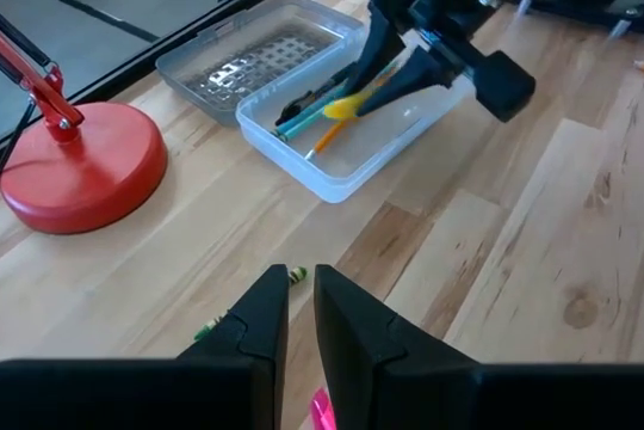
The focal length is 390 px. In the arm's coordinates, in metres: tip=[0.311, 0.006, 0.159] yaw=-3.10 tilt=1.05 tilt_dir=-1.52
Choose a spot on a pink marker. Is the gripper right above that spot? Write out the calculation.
Pink marker: at (321, 410)
Spot straight below the gripper: (292, 420)
Gap right in the image ≈ 0.017 m
Gap up in the image ≈ 0.003 m
Image right, in the arm's axes = (cos(yaw), sin(yaw)) = (cos(-3.10), sin(-3.10)) = (-0.999, -0.042)
Image up, in the arm's axes = (-sin(yaw), cos(yaw)) = (0.042, -0.999)
Move = gap right * image right + gap up * image up = 0.017 * (-0.999, -0.042) + 0.003 * (0.042, -0.999) = (-0.017, -0.004) m
New position = tip + move = (0.311, 0.006) + (-0.017, -0.004) = (0.294, 0.002) m
Distance to move = sqrt((-0.017)^2 + (-0.004)^2) = 0.017 m
Lined up (within 0.02 m)? 0.017 < 0.02, so yes
